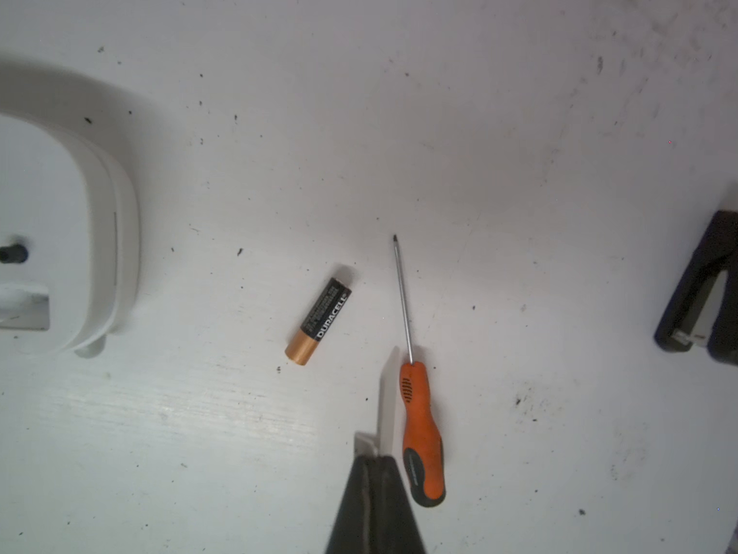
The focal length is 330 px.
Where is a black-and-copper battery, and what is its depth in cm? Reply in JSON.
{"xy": [337, 293], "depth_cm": 17.8}
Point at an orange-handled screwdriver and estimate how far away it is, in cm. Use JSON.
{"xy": [424, 460], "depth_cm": 19.1}
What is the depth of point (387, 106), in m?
0.185
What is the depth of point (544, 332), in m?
0.233
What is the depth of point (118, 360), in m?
0.172
